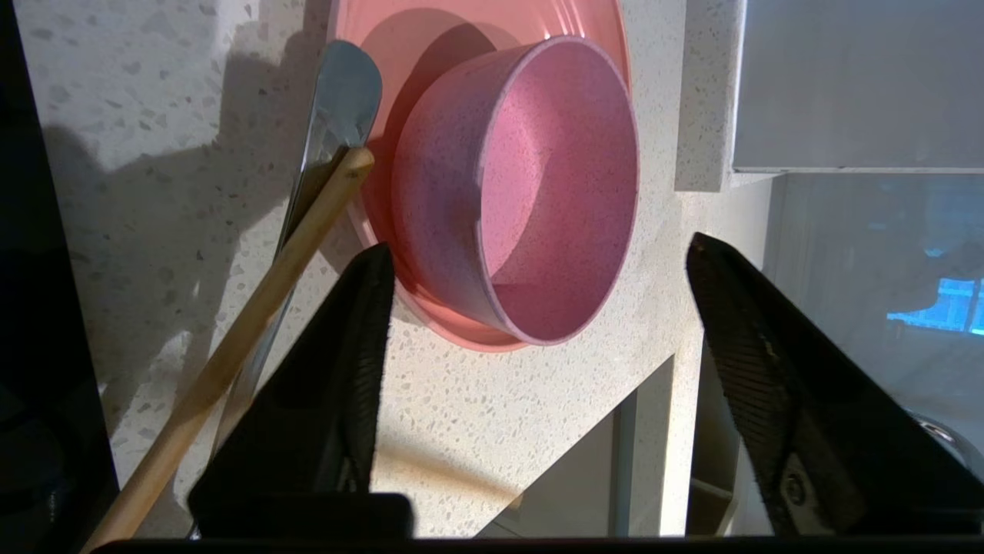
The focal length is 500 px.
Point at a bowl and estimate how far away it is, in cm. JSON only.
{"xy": [531, 185], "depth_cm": 24.3}
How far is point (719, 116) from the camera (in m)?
0.400
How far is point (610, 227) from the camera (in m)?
0.230
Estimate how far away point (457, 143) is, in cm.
14.7
